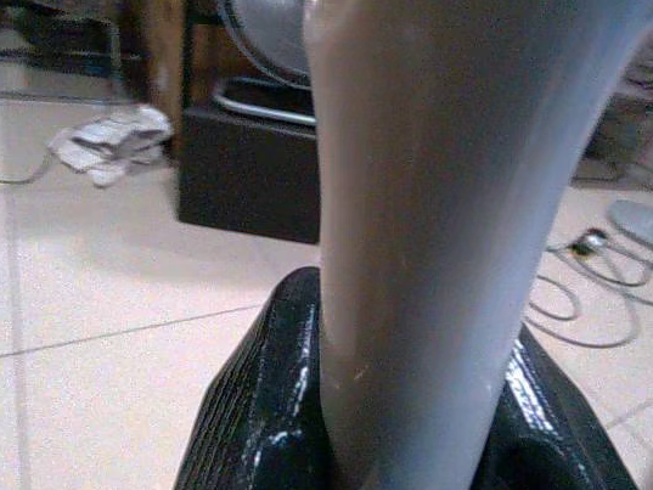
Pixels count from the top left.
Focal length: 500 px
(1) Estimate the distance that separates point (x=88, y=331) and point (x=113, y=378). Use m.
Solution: Approximately 0.113 m.
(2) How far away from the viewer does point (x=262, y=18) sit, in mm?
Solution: Approximately 979 mm.
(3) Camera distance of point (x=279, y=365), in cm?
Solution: Approximately 5.9 cm.
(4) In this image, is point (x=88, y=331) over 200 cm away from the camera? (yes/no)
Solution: No.
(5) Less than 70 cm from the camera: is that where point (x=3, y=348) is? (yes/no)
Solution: No.
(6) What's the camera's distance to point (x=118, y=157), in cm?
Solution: Approximately 127.2 cm.
